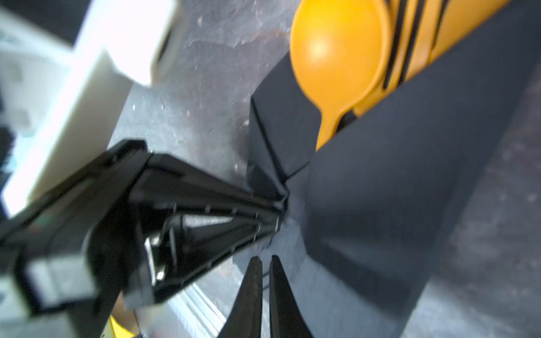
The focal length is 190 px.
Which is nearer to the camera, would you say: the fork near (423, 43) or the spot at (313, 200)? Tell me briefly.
Closer: the fork near (423, 43)
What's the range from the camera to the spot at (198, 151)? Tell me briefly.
It's 17.4 cm away.
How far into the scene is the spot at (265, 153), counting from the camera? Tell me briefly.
About 12.0 cm from the camera.
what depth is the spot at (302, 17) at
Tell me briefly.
7.8 cm.
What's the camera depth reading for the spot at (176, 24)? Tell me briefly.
The depth is 7.2 cm.
